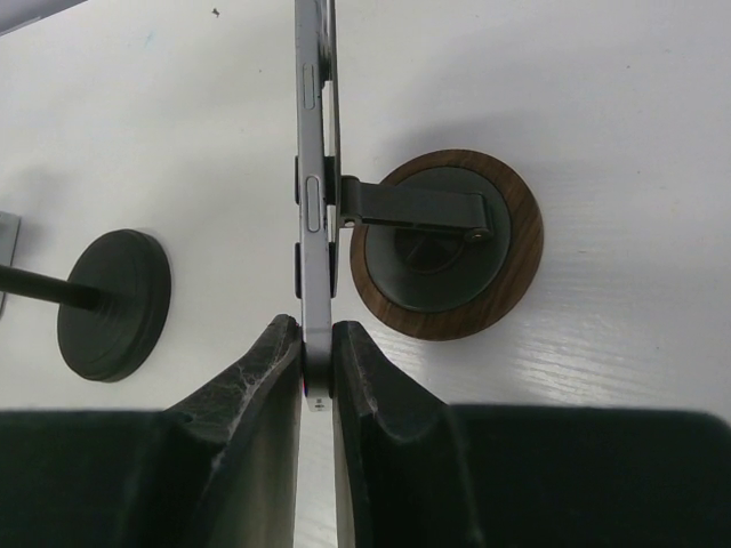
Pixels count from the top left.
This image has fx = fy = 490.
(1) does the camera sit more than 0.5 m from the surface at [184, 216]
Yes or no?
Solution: No
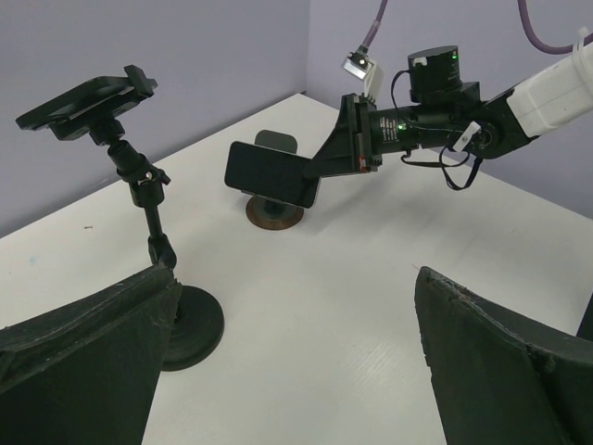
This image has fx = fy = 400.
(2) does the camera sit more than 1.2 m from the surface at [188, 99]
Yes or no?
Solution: No
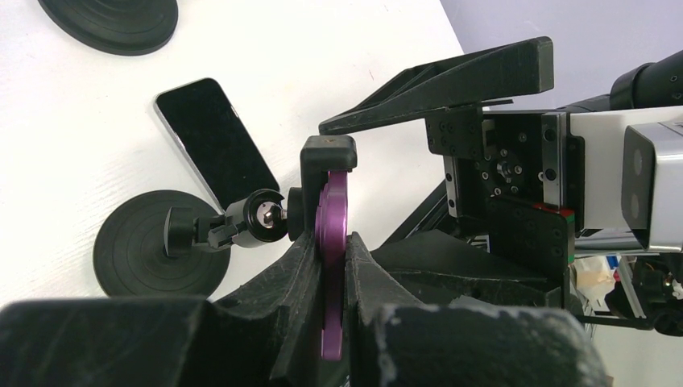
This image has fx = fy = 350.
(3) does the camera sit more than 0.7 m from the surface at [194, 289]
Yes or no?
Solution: No
